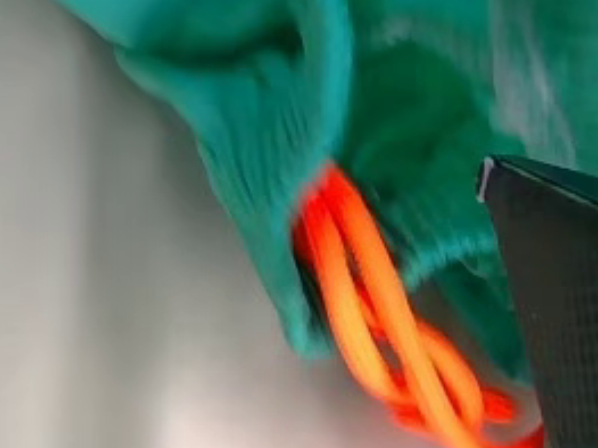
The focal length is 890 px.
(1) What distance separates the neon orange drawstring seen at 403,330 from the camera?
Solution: 14.6 cm.
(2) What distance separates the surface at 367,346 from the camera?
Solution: 14.9 cm.
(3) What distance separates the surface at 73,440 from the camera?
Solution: 15.7 cm.
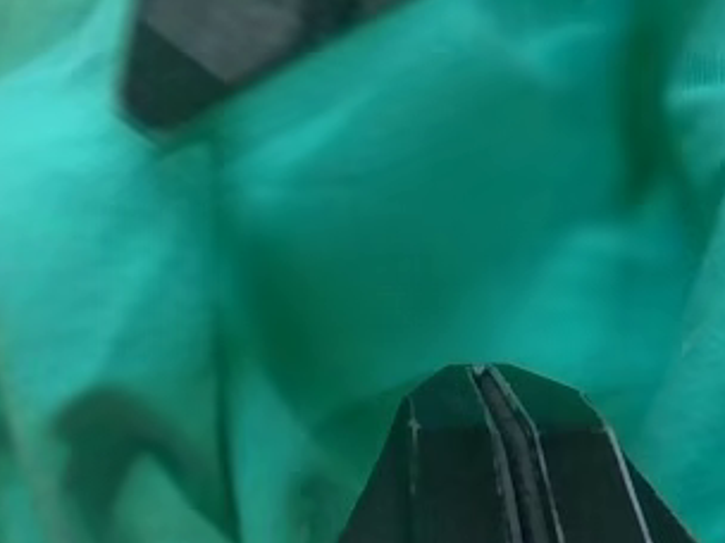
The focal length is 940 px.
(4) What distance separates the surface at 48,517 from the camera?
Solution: 8.6 cm.
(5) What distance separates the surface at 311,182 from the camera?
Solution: 10.1 cm.
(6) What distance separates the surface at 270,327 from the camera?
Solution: 10.0 cm.
